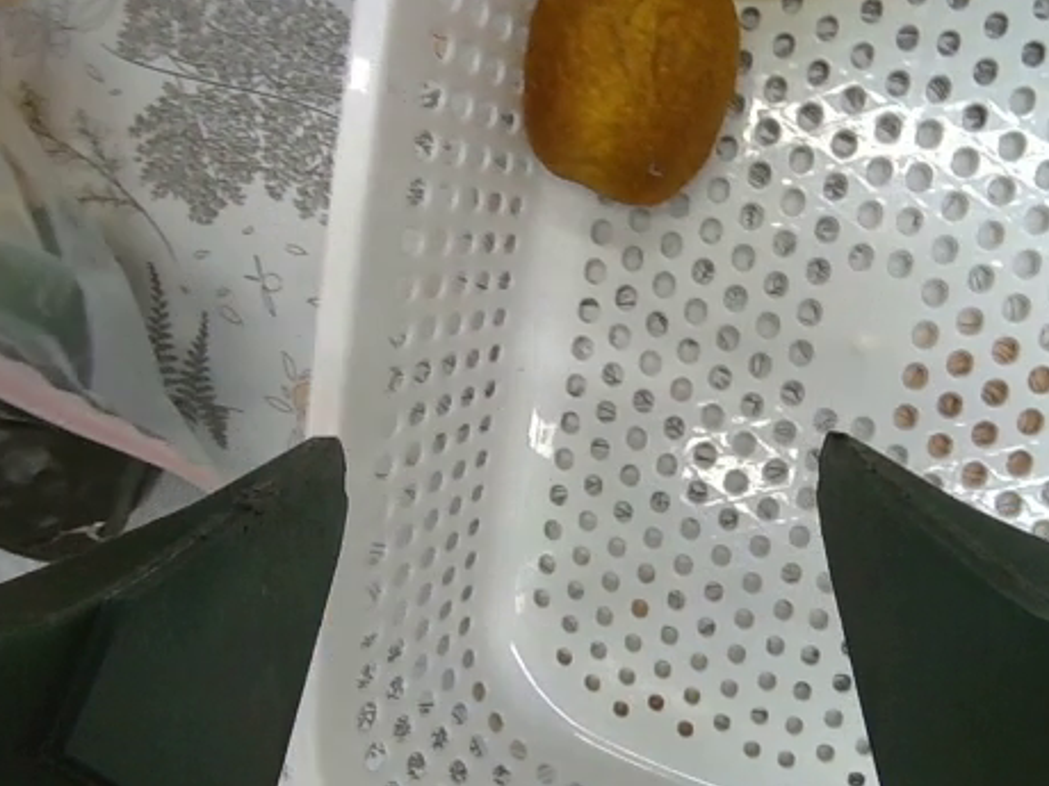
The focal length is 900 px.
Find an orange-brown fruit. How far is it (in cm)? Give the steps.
Location: (637, 28)
Edge pixels: (532, 29), (726, 104)
Size in pixels = √((726 − 532)² + (104 − 29)²) = 208 px
Real size ≈ 5.2 cm
Depth = focal length × real size / size in pixels = 900 × 5.2 / 208 = 22.5 cm
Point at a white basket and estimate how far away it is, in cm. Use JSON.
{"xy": [990, 215], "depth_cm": 23.8}
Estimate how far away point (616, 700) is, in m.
0.287
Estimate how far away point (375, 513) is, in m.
0.227
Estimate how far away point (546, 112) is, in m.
0.225
